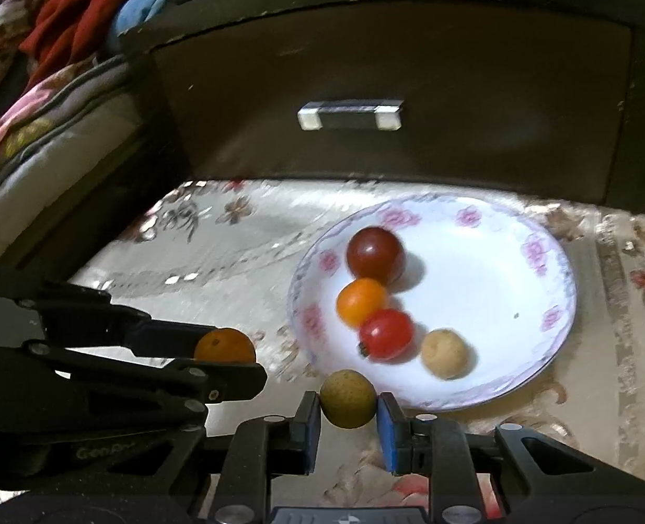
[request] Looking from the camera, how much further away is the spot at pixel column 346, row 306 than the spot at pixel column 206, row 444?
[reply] My estimate is 15.0 cm.
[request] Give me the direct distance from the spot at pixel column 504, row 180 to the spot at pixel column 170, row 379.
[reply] Approximately 29.1 cm.
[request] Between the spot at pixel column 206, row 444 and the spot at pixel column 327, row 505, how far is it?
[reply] My estimate is 12.1 cm.
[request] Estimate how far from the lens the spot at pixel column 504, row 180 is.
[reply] Close to 29.4 cm.
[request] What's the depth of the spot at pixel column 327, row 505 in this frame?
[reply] Depth: 16.8 cm.
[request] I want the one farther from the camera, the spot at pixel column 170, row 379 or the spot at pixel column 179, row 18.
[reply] Probably the spot at pixel column 179, row 18.
